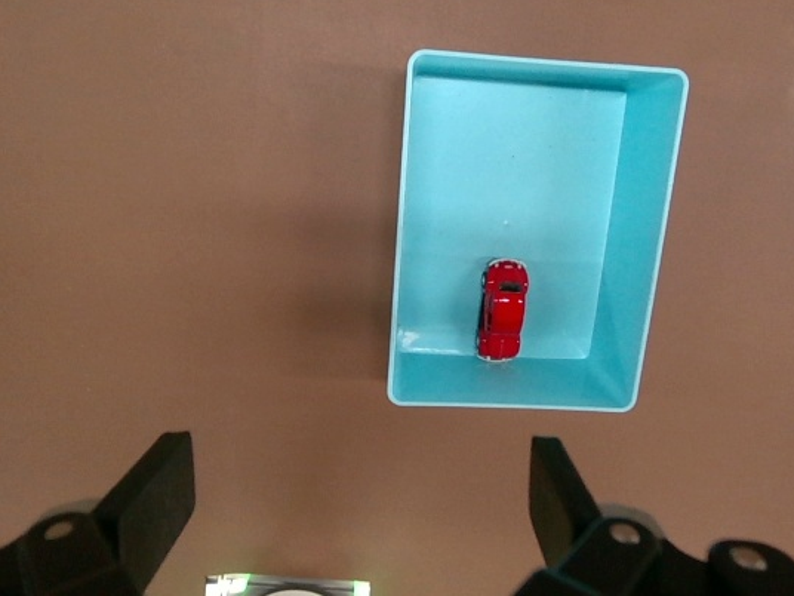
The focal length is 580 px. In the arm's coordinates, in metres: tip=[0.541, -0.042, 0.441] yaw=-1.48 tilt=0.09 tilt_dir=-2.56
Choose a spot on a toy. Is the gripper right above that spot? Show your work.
Toy: at (505, 285)
Going straight down, the gripper lands at: (373, 219)
Error right in the picture: about 0.133 m
Error up in the picture: about -0.064 m
Picture right, in the arm's axes = (cos(yaw), sin(yaw)) = (cos(-1.48), sin(-1.48)) = (0.091, -0.996)
Picture up, in the arm's axes = (-sin(yaw), cos(yaw)) = (0.996, 0.091)
Move = error right * picture right + error up * picture up = 0.133 * (0.091, -0.996) + (-0.064) * (0.996, 0.091) = (-0.052, -0.138) m
New position = tip + move = (0.541, -0.042) + (-0.052, -0.138) = (0.489, -0.180) m
Length of the move = sqrt((-0.052)^2 + (-0.138)^2) = 0.147 m
Lined up (within 0.02 m)? 0.147 >= 0.02, so no
